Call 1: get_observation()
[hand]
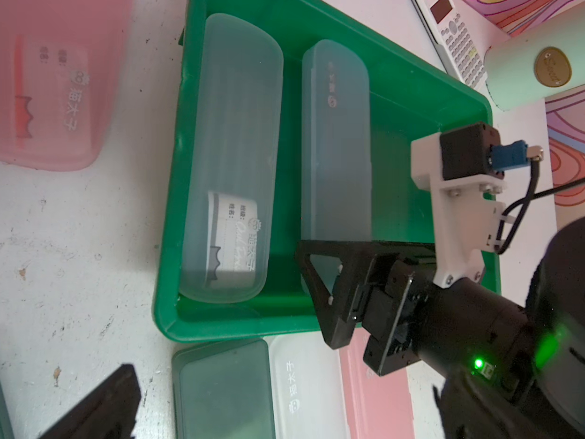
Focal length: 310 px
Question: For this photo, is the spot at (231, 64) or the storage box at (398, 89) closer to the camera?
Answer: the spot at (231, 64)

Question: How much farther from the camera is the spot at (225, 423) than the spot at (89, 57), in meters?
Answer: ~0.031 meters

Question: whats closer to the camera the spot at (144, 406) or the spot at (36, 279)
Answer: the spot at (36, 279)

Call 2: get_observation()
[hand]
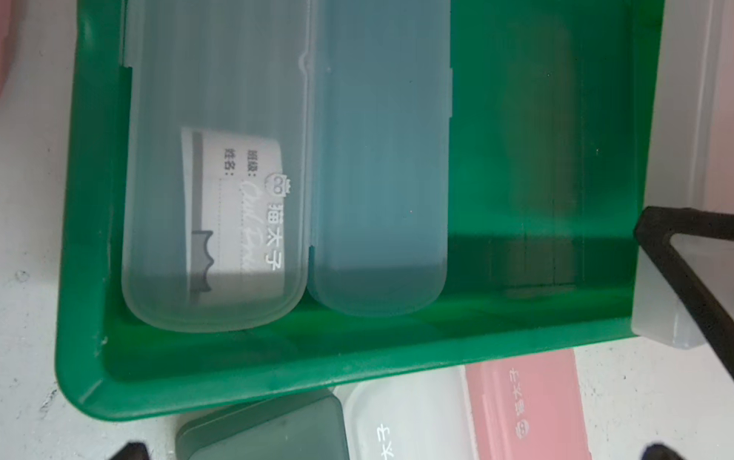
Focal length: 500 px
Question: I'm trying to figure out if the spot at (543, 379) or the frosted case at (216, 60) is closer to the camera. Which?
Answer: the frosted case at (216, 60)

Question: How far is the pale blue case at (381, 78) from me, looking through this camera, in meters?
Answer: ~0.246 meters

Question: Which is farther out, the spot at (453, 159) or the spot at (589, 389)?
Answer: the spot at (589, 389)

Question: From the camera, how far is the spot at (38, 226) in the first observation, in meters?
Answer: ~0.194 meters

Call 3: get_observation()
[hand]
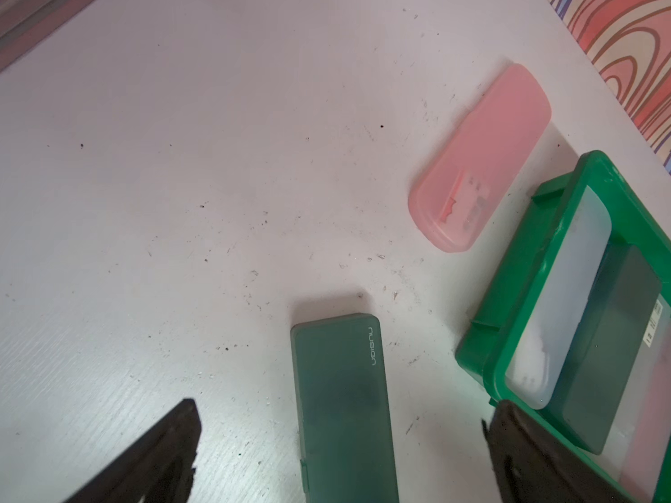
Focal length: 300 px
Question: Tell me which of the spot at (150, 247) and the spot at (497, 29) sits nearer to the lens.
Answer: the spot at (150, 247)

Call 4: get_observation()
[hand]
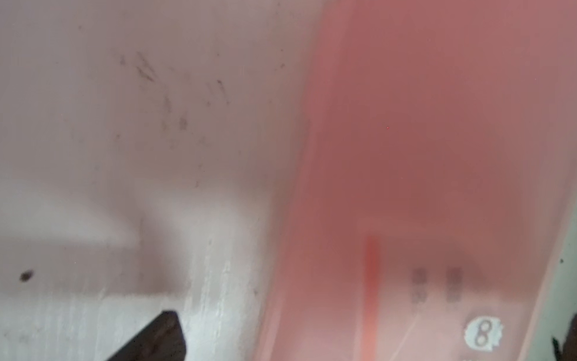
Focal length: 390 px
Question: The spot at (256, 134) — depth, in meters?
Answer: ~0.107 meters

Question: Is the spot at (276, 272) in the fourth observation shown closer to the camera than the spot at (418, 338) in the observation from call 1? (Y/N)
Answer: Y

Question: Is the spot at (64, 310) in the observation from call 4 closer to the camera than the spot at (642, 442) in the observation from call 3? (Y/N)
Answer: Y

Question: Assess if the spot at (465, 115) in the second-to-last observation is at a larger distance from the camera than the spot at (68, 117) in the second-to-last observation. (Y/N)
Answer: Y

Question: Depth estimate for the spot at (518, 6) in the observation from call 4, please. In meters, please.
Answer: ~0.094 meters

